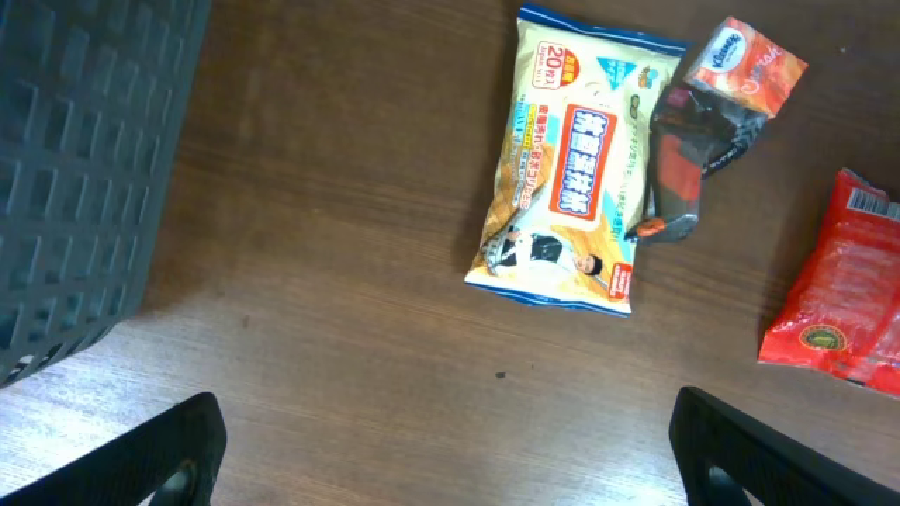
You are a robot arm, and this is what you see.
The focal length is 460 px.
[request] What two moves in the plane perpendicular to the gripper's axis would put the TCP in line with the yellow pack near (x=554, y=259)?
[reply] To center the yellow pack near (x=554, y=259) on the tool axis, the gripper moves 3.1 inches right and 3.3 inches down.
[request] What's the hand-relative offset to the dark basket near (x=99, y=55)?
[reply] About 7.7 inches left, 2.4 inches up and 7.9 inches forward.
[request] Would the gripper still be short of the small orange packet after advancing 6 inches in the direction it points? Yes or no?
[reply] yes
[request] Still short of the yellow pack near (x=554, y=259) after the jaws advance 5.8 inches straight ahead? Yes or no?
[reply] yes
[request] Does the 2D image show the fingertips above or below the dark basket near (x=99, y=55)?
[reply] The fingertips appear below the dark basket near (x=99, y=55) in the 2D image.
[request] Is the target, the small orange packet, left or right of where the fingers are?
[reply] Right.
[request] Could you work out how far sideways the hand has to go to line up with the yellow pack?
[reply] Just about 3.1 inches right.
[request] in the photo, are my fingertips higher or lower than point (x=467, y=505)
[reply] In the photo, the fingertips appear higher than point (x=467, y=505).
